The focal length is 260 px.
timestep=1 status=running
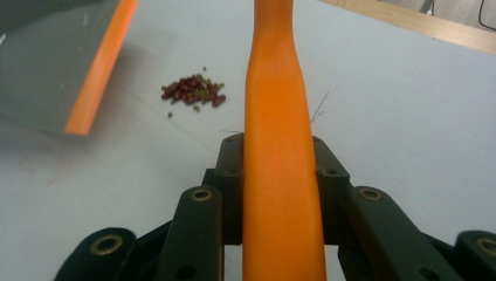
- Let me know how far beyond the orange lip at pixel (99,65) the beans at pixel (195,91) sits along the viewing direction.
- About 4.3 cm.
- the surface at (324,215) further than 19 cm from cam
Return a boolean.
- false
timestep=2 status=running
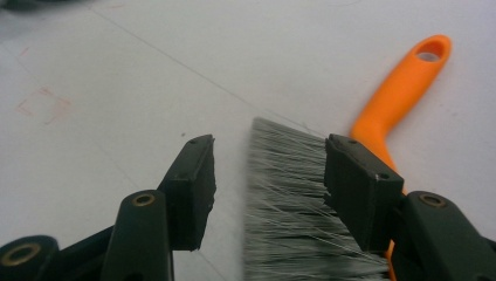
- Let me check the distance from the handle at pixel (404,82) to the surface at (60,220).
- Somewhere around 23.6 cm.
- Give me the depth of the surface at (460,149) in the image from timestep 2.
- 14.8 cm from the camera.
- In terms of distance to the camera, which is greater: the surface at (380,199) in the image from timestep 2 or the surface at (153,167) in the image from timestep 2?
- The surface at (153,167) in the image from timestep 2, I'd say.
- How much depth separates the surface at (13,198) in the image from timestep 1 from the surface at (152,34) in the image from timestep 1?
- Around 13.5 cm, I think.
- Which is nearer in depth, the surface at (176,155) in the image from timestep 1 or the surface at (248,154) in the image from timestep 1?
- The surface at (248,154) in the image from timestep 1.
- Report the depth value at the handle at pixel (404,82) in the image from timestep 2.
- The camera is 16.9 cm from the handle at pixel (404,82) in the image from timestep 2.
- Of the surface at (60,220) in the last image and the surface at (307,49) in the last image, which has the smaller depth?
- It's the surface at (60,220) in the last image.
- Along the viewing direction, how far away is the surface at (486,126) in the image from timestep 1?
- The camera is 23.7 cm from the surface at (486,126) in the image from timestep 1.
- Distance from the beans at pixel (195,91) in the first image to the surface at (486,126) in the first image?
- My estimate is 28.4 cm.
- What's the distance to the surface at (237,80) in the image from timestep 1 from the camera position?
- Close to 28.4 cm.
